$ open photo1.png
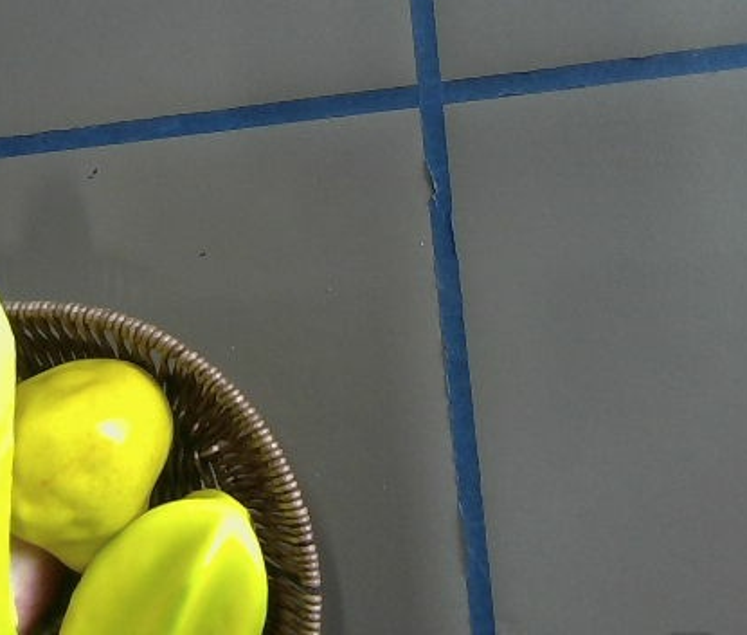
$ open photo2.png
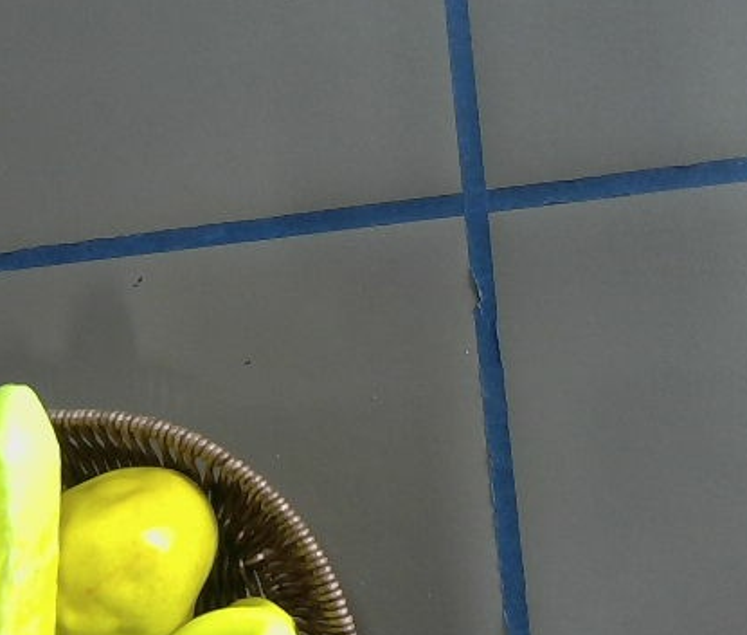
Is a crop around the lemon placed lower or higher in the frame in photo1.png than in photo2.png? higher
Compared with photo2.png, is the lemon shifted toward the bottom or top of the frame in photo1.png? top
